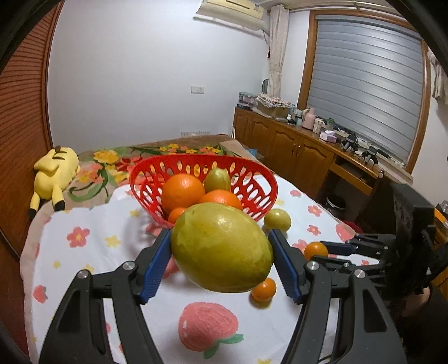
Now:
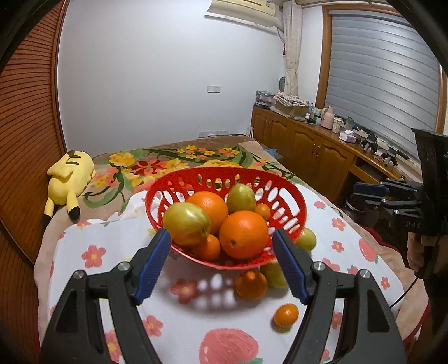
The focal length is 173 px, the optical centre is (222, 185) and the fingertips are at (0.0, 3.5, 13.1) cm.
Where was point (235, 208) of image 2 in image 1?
[211, 189]
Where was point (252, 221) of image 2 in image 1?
[226, 197]
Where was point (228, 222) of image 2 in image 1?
[204, 199]
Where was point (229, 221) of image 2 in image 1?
[204, 198]
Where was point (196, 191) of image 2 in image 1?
[175, 174]
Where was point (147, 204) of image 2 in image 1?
[131, 184]
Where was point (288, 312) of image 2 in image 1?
[265, 285]
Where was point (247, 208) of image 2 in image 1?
[222, 188]
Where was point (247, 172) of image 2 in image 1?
[223, 159]
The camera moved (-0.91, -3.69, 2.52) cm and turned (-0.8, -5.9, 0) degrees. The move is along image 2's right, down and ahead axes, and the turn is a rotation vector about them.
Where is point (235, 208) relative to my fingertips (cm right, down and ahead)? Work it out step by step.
Match in image 1: (211, 189)
Lens distortion: small
Without the rotation = (211, 189) rotated by (0.8, 5.9, 0) degrees = (229, 187)
Parallax in y = 187 - 208 = -21 px
Pixels from centre = 187 - 185 = 2 px
Depth = (focal length * move down - pixels from centre * move ahead) / parallax = (173 * (-3.69) - 2 * 2.52) / (-21) = (-638.37 - 5.04) / (-21) = -643.41 / (-21) = 30.6 cm
Right of the camera = (x - centre x) * depth / focal length = (235 - 222) * 30.6 / 173 = 2.3 cm
Down from the camera = (y - centre y) * depth / focal length = (208 - 185) * 30.6 / 173 = 4.1 cm
From the fingertips = (right, down, depth) - fingertips = (2.3, 4.1, 30.6) - (0.0, 3.5, 13.1) = (2.3, 0.6, 17.5) cm
Between the fingers? no
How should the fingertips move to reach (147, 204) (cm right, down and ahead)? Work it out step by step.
Match in image 1: (131, 184)
Lens distortion: too large to triangulate
Estimated depth ~ 22.0 cm
Right of the camera ~ -10.3 cm
Down from the camera ~ 2.5 cm
From the fingertips = (right, down, depth) - fingertips = (-10.3, 2.5, 22.0) - (0.0, 3.5, 13.1) = (-10.3, -1.0, 8.9) cm
Between the fingers? no
